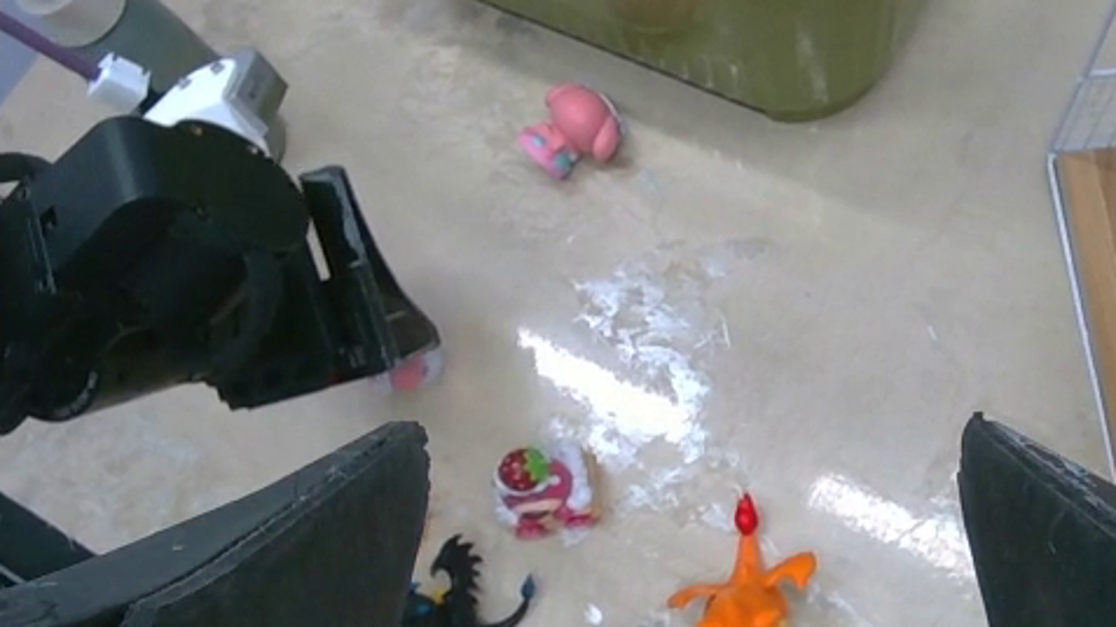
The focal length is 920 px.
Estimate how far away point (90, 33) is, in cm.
48.3
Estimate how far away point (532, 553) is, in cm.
50.2
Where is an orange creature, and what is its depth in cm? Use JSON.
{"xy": [742, 623], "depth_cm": 42.0}
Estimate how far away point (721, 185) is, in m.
0.56
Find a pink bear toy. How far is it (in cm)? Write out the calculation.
Position in the image: (581, 127)
Endpoints: (547, 172), (600, 97)
Size in pixels = sqrt((600 - 547)**2 + (172 - 97)**2) = 92 px
True size ~ 5.5 cm
Depth = focal length * true size / size in pixels = 920 * 5.5 / 92 = 55.0 cm
